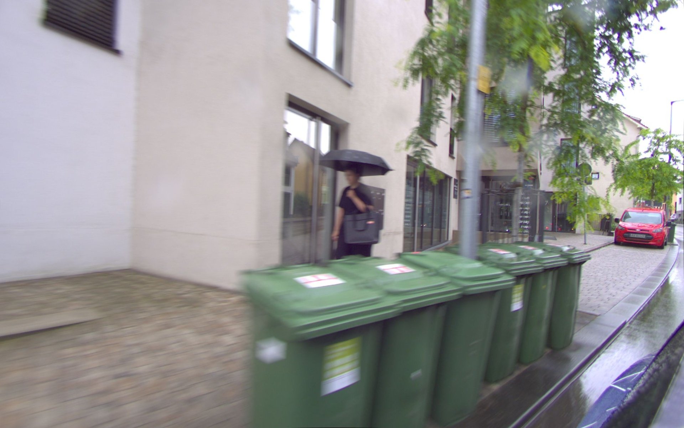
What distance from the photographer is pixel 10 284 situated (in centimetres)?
463

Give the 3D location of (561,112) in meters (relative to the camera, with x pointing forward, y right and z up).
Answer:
(4.99, 3.16, 1.33)

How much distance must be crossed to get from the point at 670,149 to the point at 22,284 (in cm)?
2707

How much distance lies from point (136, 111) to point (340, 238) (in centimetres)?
428

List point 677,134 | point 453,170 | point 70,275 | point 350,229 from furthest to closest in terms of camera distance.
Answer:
point 677,134, point 453,170, point 70,275, point 350,229

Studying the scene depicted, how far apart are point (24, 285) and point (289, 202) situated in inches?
180

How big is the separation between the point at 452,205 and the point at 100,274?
12.3m

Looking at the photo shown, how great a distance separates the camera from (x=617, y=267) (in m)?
9.68

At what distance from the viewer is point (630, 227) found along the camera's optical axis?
53.4 ft

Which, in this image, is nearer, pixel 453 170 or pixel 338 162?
pixel 338 162

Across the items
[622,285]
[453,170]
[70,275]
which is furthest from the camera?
[453,170]

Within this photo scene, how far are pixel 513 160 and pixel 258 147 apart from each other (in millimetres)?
12051

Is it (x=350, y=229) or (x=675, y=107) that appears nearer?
(x=350, y=229)

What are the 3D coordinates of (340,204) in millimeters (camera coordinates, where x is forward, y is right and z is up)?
(4935, 42, 68)

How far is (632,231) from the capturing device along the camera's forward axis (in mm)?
16159

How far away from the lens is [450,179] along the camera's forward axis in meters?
14.4

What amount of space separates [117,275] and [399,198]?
6.33 metres

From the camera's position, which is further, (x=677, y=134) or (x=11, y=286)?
(x=677, y=134)

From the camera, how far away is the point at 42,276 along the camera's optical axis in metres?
5.05

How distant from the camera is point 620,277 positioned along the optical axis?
8.26m

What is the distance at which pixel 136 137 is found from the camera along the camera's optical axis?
6.11m

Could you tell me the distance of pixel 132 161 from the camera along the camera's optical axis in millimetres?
6117

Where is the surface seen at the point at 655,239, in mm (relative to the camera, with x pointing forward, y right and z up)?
(15589, 14006, -1242)
